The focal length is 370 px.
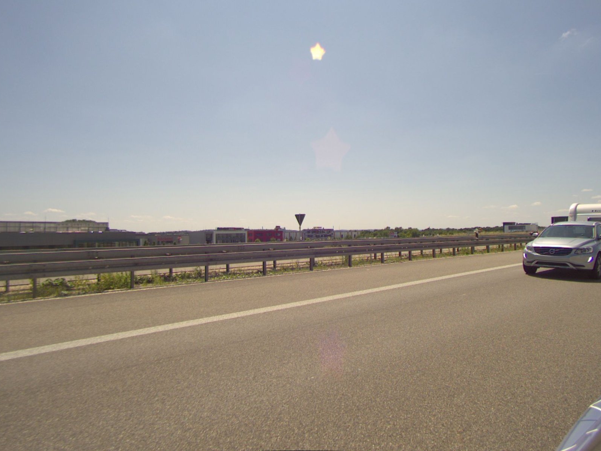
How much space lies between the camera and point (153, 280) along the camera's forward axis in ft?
35.5

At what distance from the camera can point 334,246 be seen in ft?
54.3

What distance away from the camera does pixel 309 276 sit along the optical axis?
10747 mm

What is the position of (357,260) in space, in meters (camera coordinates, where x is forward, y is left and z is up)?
(15.53, -2.35, -1.40)

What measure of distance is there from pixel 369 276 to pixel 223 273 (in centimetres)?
490

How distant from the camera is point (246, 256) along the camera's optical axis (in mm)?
11234

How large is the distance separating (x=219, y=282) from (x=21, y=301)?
4.06m

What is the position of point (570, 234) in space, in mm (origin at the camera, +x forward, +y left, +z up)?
(12607, -9157, -301)

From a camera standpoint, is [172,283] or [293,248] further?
[293,248]

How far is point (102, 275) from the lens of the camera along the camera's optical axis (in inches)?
372

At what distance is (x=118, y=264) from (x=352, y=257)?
911 centimetres

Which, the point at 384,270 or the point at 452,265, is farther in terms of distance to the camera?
the point at 452,265

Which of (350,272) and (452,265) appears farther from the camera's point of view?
(452,265)

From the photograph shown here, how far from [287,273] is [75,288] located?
226 inches

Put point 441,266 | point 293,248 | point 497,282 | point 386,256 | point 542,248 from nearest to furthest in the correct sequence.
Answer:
point 497,282, point 542,248, point 441,266, point 293,248, point 386,256

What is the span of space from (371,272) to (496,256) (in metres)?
8.77

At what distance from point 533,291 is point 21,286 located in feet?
38.3

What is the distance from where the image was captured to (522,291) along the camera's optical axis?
27.1 ft

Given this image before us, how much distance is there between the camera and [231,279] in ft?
33.3

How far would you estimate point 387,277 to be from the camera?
34.2 feet

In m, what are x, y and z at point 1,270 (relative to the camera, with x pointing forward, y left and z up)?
(7.58, 6.04, -0.87)

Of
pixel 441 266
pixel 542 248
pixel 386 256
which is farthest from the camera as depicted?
pixel 386 256

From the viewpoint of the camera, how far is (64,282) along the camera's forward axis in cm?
979
